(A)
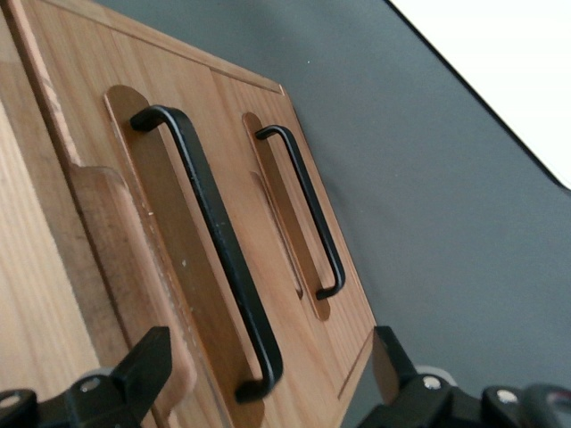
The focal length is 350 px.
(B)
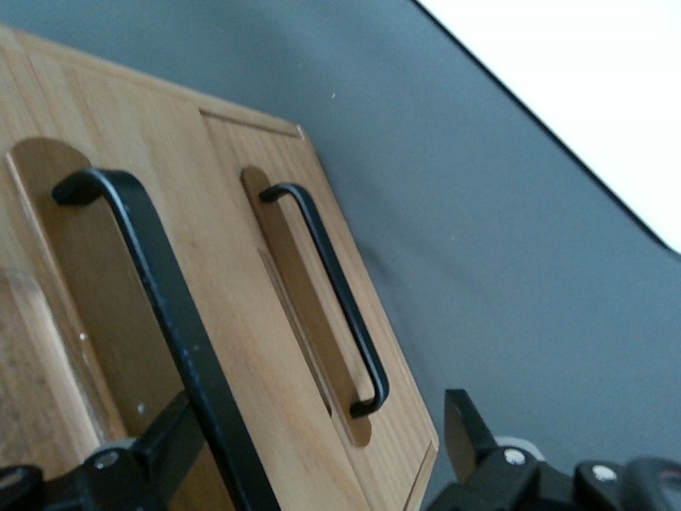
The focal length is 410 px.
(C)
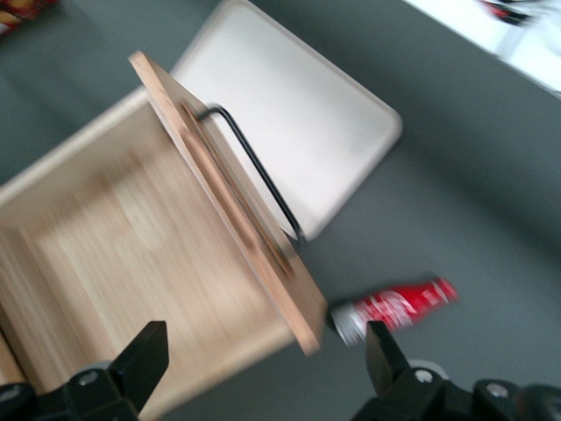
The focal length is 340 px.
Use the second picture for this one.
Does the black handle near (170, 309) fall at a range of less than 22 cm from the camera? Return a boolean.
True
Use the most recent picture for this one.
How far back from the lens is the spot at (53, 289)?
39.0 cm from the camera.
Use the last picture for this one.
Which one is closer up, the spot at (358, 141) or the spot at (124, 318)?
The closer one is the spot at (124, 318).
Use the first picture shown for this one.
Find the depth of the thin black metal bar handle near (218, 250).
I'd say 18.6 cm.
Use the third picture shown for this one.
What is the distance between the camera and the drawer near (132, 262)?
Estimated at 38.7 cm.
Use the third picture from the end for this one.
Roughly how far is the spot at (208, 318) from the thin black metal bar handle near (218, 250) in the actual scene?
The distance is about 4.1 cm.
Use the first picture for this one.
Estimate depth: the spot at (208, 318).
It's 19.4 cm away.
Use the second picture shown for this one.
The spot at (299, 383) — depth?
It's 24.9 cm away.
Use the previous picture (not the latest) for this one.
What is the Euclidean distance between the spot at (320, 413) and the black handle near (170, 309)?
approx 14.3 cm
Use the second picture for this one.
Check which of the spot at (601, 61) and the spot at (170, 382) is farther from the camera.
The spot at (601, 61) sits farther back.
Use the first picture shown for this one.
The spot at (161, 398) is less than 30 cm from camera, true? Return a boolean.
True
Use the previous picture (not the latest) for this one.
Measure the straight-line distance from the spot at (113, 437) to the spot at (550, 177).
About 34.1 cm, straight-line.
